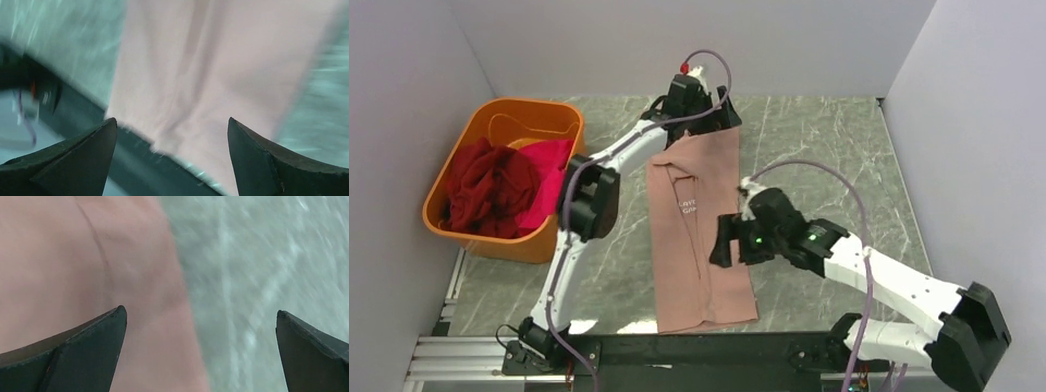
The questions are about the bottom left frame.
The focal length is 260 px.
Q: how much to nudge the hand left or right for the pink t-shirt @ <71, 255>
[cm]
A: 10.0 cm left
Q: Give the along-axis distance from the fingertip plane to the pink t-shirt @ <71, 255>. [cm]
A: 5.9 cm
